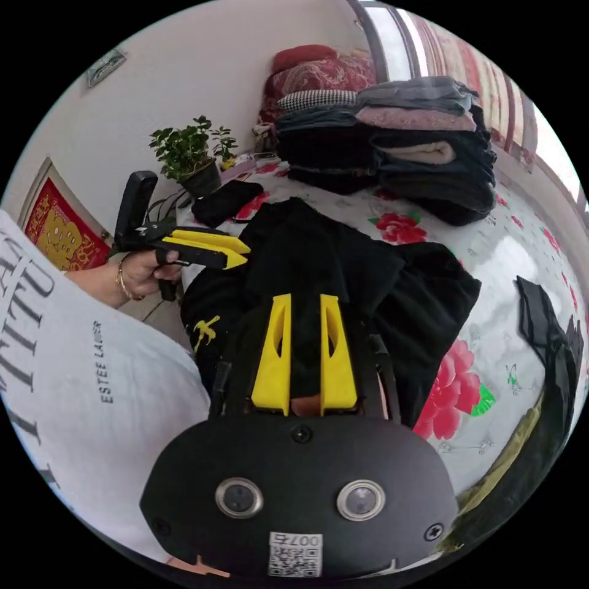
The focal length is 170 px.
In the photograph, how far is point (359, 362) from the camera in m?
0.071

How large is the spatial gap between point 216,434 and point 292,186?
69.8 centimetres

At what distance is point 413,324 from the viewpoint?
0.214 meters

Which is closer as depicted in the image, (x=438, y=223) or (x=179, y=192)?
(x=438, y=223)

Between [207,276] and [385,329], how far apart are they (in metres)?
0.389

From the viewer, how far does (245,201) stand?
0.556m

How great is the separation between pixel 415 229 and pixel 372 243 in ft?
0.629

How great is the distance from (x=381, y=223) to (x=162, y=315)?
198.7 centimetres

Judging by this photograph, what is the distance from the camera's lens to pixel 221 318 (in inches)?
12.88

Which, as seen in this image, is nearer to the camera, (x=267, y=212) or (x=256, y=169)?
(x=267, y=212)

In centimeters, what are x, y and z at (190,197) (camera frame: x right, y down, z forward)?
(-58.0, -56.1, 74.3)

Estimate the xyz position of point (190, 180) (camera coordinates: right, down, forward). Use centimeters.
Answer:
(-46.6, -52.6, 56.5)

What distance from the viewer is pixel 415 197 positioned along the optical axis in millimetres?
365

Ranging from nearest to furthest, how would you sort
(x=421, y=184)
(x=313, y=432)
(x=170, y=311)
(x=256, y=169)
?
1. (x=313, y=432)
2. (x=421, y=184)
3. (x=256, y=169)
4. (x=170, y=311)

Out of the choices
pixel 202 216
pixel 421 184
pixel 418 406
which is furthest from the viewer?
pixel 202 216

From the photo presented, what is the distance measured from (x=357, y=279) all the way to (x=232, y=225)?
45.1 cm

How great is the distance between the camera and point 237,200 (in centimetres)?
55.2

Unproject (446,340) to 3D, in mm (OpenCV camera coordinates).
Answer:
(225, 61, 195)

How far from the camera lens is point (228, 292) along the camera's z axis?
1.153 ft

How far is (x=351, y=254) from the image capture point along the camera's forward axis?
28.3 cm

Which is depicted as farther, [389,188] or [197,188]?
[197,188]

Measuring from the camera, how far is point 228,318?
32.3cm

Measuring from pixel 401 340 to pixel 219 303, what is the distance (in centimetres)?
34.2
